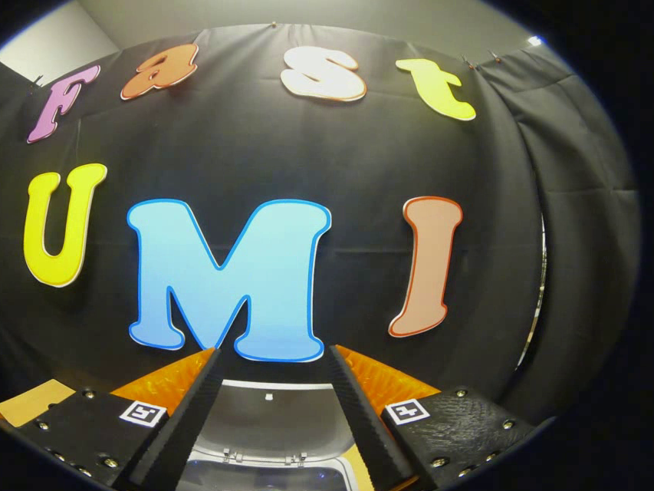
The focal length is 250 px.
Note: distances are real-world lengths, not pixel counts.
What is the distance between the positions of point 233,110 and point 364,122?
25.3 cm

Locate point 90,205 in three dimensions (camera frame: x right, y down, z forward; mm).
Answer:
(-446, -90, 299)

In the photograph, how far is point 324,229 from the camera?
36.4 centimetres

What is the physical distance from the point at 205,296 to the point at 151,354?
0.192 m

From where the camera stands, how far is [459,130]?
47.3 cm

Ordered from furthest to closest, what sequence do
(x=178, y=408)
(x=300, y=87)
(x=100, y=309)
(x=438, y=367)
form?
1. (x=438, y=367)
2. (x=300, y=87)
3. (x=100, y=309)
4. (x=178, y=408)

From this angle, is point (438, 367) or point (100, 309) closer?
point (100, 309)

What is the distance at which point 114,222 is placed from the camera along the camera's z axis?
315 millimetres

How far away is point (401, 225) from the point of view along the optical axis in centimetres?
41.5

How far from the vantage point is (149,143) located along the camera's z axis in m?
0.336

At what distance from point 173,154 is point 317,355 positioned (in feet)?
1.522

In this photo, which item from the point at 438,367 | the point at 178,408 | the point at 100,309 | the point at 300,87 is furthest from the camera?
the point at 438,367

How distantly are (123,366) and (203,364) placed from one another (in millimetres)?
440

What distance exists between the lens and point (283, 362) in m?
0.372

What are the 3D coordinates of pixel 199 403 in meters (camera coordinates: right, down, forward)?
(-0.052, 0.083, 0.078)

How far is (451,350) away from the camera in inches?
18.18

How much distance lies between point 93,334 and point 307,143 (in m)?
0.608

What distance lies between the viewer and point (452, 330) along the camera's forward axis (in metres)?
0.458

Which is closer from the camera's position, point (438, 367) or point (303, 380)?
point (303, 380)

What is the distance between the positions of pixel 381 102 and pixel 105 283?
0.695 m

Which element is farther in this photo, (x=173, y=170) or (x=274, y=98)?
(x=274, y=98)

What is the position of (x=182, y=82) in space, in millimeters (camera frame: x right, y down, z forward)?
(-289, -417, 354)

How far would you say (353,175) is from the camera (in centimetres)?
40.3
